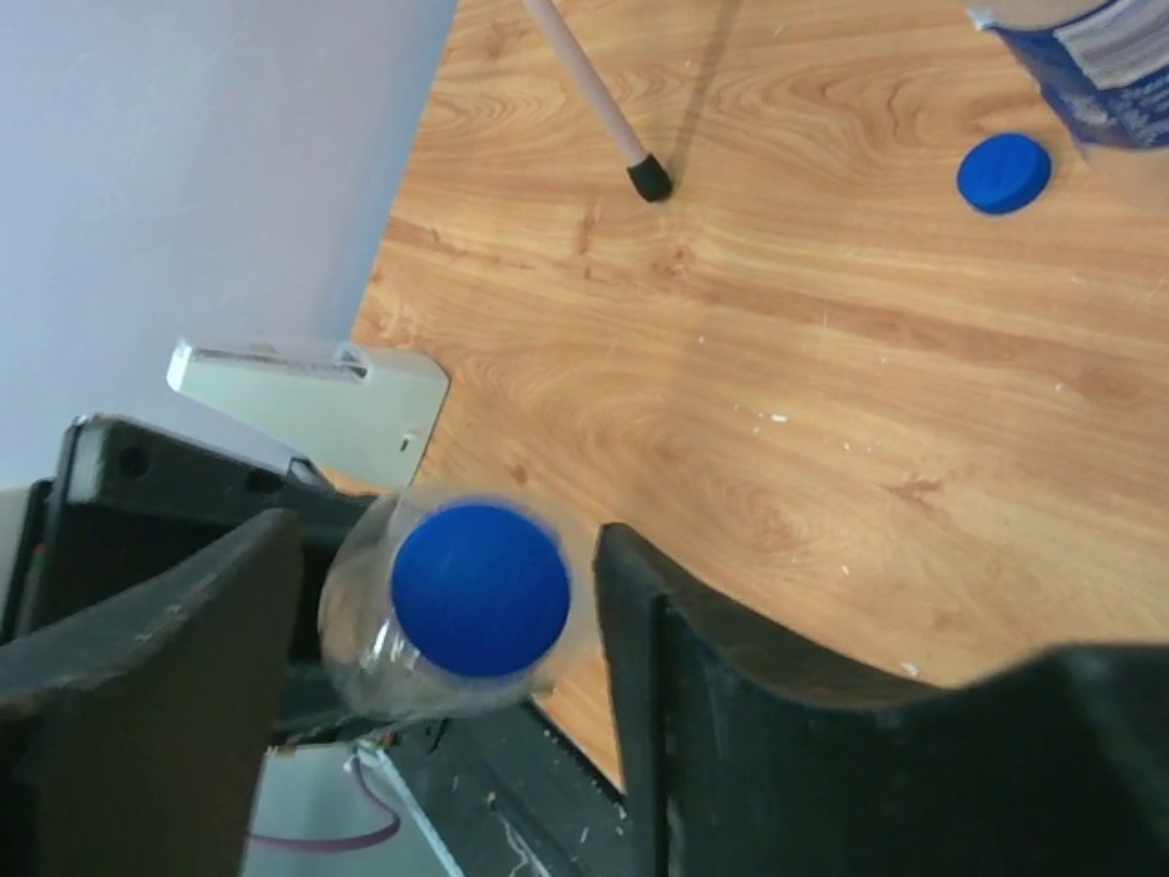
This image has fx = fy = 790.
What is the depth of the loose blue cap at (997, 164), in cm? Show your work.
Real size ≈ 3.2 cm
Edges: (982, 141), (1026, 206)
Size in the image = √((1026 − 982)² + (206 − 141)²) = 78 px
Depth = focal length × real size / size in the image = 790 × 3.2 / 78 = 32.4 cm
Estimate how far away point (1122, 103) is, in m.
0.203
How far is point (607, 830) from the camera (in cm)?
41.4
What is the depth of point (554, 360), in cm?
53.0
